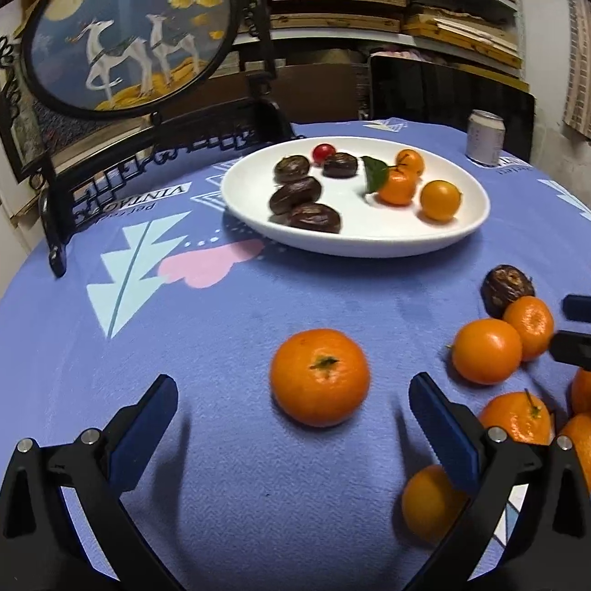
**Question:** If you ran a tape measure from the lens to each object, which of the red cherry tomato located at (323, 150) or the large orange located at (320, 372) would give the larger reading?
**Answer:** the red cherry tomato

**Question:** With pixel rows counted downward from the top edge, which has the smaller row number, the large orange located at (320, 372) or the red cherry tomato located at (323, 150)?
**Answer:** the red cherry tomato

